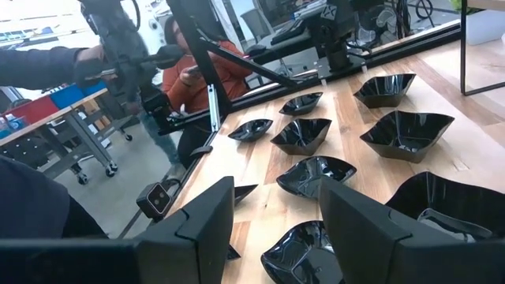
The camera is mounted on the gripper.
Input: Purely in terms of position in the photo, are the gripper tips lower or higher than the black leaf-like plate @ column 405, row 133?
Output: Lower.
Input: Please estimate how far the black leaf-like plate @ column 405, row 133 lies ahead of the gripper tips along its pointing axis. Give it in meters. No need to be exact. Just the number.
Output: 0.26
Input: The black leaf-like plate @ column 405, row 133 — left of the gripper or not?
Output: No.
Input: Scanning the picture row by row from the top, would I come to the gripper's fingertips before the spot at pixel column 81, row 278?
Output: Yes.
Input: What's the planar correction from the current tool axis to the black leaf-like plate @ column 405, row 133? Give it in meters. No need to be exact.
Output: right 0.21; down 0.06
